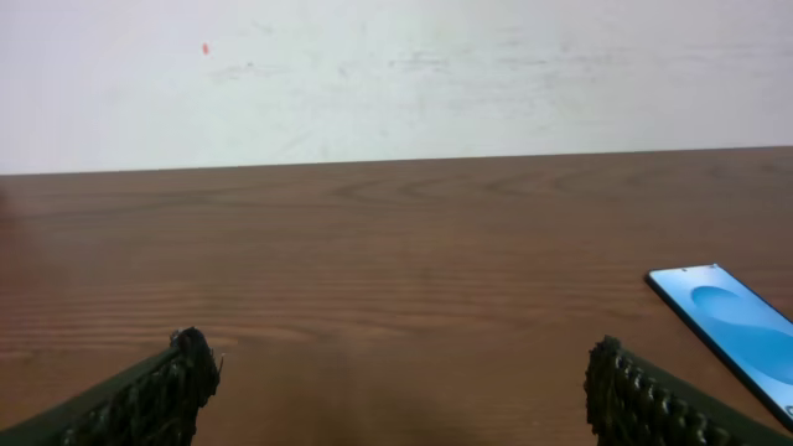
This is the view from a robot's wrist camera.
is the phone located at (x=745, y=330) more right than the gripper fingers
(A) Yes (B) No

A

